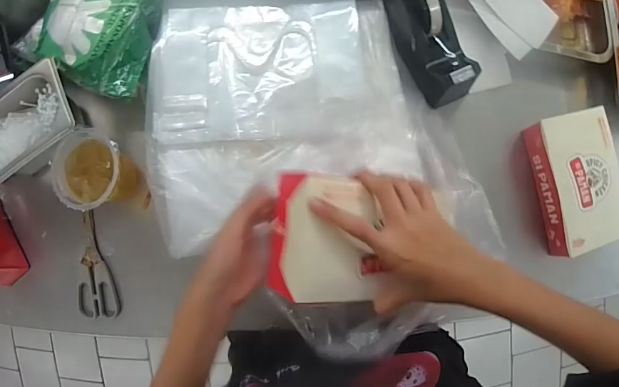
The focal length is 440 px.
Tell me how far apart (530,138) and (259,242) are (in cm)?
37.0

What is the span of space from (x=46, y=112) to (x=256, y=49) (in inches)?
10.76

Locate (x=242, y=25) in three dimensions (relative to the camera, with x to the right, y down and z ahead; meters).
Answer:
(-0.085, -0.209, 0.519)

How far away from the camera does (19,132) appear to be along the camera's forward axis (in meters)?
0.460

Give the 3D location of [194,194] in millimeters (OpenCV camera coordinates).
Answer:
(-136, 2, 512)

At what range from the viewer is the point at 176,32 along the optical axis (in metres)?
0.518

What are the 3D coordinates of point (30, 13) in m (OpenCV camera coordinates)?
(-0.424, -0.257, 0.521)

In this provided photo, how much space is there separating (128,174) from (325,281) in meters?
0.339

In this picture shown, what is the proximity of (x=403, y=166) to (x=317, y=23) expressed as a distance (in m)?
0.205

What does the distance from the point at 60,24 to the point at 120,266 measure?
1.122ft

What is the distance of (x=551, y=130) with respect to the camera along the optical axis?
475mm

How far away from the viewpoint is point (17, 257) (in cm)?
52.5

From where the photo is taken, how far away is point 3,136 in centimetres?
47.3

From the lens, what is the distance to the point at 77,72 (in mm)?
500

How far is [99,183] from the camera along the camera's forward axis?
46.3cm

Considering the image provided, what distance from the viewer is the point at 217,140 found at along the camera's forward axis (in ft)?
1.676

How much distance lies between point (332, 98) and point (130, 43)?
10.49 inches

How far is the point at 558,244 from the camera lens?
1.617ft
